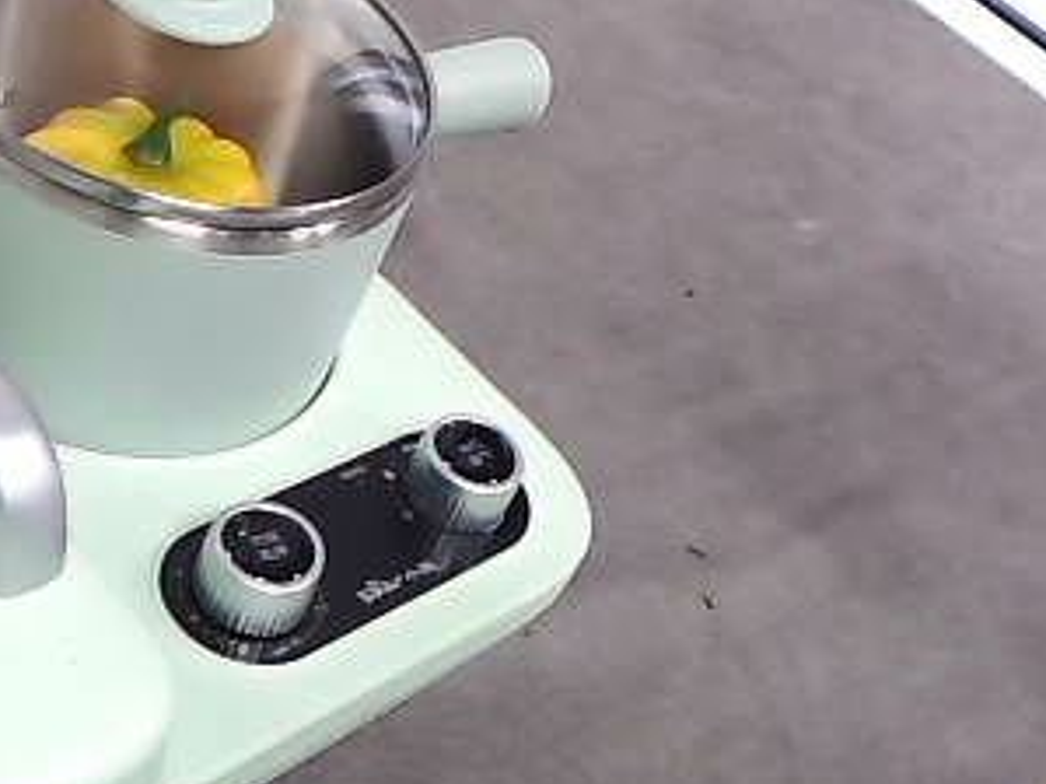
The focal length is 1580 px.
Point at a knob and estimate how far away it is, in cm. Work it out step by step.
Position in the image: (260, 561)
Endpoints: (237, 633), (279, 507)
Apparent size = sqrt((279 - 237)^2 + (633 - 507)^2) = 133 px
Physical size ≈ 3.8 cm
Depth = focal length * physical size / apparent size = 1580 * 3.8 / 133 = 45.1 cm
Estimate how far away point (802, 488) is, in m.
0.633
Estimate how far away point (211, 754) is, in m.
0.403
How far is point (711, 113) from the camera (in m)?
0.802
